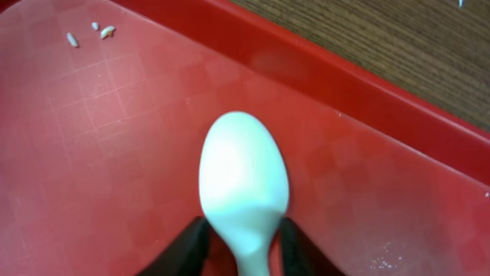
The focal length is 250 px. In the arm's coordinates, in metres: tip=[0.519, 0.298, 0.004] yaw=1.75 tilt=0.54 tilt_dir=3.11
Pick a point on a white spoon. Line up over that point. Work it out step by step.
White spoon: at (243, 186)
Where the gripper would land: (242, 228)
Error right in the image ≈ 0.000 m
Error up in the image ≈ 0.016 m
Image right, in the arm's axes = (cos(yaw), sin(yaw)) = (cos(1.75), sin(1.75)) = (-0.178, 0.984)
Image up, in the arm's axes = (-sin(yaw), cos(yaw)) = (-0.984, -0.178)
Move = error right × image right + error up × image up = 0.000 × (-0.178, 0.984) + 0.016 × (-0.984, -0.178) = (-0.016, -0.003) m
New position = tip + move = (0.519, 0.298) + (-0.016, -0.003) = (0.503, 0.295) m
Length of the move = √((-0.016)² + (-0.003)²) = 0.016 m
Lined up already (within 0.02 m)? 0.016 < 0.02, so yes
